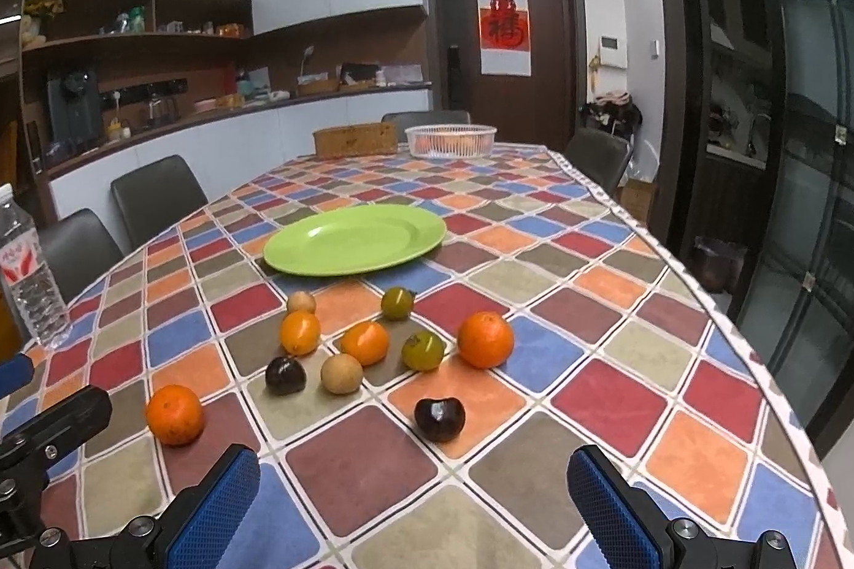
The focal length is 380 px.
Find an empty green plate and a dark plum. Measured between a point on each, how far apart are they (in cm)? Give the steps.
Empty green plate: at (353, 240), depth ~ 46.1 cm
Dark plum: at (438, 417), depth ~ 20.3 cm
Difference in the image plane ~ 18.7 cm
Depth difference = 46.1 - 20.3 = 25.8 cm
Distance = sqrt(difference in the image plane**2 + depth difference**2) = sqrt(18.7**2 + 25.8**2) = 31.9 cm
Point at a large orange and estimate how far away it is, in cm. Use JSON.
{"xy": [175, 414], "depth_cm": 19.9}
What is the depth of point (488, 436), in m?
0.21
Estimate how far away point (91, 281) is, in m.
0.70
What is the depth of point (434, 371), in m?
0.26
